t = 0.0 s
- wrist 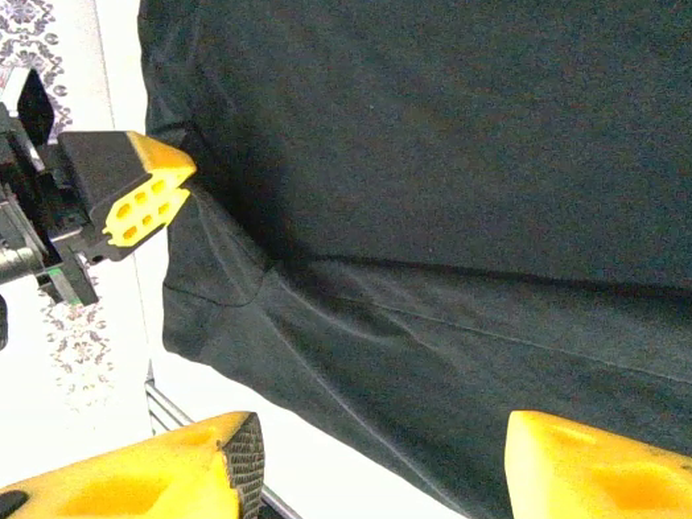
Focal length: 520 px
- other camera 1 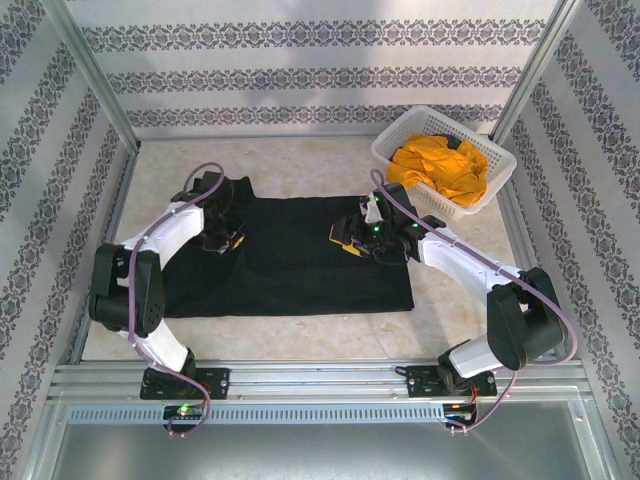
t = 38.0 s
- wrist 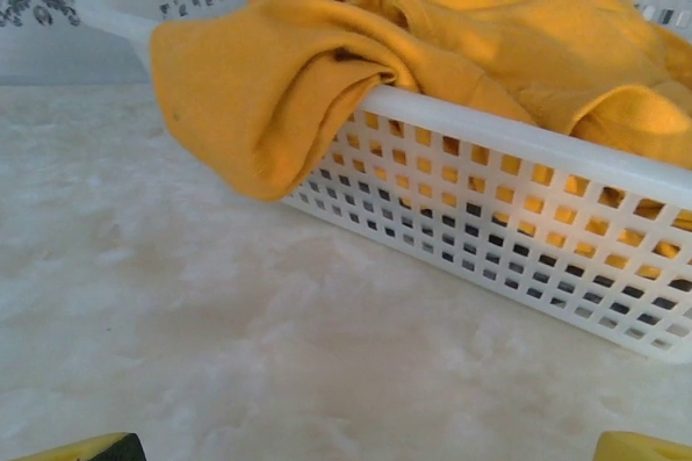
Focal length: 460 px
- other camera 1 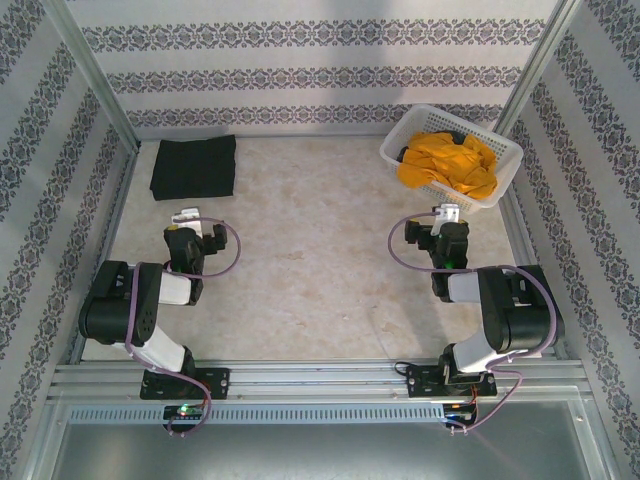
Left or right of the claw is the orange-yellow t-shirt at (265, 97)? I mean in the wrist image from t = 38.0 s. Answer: Left
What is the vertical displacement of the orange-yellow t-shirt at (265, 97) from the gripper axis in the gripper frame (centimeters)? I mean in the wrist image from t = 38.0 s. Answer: 6.3cm up
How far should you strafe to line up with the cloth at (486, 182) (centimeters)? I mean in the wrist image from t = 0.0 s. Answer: 4.5cm right
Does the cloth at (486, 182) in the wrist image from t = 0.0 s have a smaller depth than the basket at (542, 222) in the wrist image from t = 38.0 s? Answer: Nope
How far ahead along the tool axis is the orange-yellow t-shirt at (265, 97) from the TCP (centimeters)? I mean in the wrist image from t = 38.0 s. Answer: Around 8.6cm
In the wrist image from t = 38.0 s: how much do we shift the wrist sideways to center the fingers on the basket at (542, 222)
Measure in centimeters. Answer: 6.1cm right
